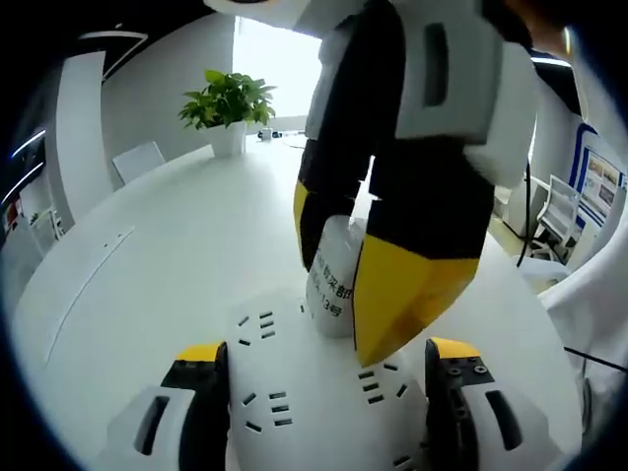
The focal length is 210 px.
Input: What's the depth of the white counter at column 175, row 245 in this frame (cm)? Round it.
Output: 22 cm
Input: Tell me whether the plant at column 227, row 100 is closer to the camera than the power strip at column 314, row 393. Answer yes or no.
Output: no
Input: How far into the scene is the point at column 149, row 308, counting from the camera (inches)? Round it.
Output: 5 in
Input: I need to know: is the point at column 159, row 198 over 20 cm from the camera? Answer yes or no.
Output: yes
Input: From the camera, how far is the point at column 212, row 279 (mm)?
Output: 170 mm
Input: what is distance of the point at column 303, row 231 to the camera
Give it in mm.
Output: 98 mm
